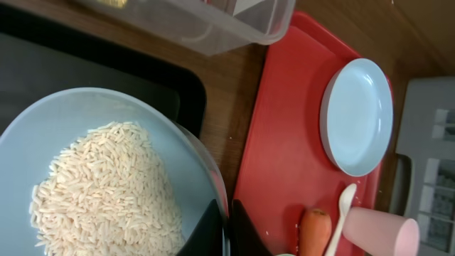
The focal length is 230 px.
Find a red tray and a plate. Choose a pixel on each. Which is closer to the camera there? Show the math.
Red tray: at (291, 180), depth ≈ 31.3 cm
Plate: at (356, 119), depth ≈ 37.9 cm
Compare the depths: 31.3 < 37.9
Answer: red tray
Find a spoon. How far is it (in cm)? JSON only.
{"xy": [346, 196], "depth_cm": 36.1}
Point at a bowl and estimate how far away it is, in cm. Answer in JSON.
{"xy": [78, 109], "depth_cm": 11.5}
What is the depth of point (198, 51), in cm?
23.4
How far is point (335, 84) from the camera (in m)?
0.32
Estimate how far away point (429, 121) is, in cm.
43.4
